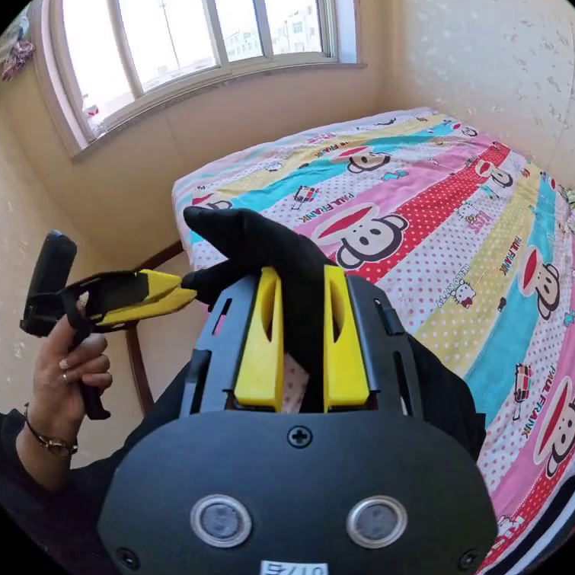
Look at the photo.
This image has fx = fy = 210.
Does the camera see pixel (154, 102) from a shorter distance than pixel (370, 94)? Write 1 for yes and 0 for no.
1
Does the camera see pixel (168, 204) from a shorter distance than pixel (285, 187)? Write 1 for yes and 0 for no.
0
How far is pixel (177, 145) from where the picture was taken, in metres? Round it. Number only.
0.93
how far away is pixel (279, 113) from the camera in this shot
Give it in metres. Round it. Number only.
1.05
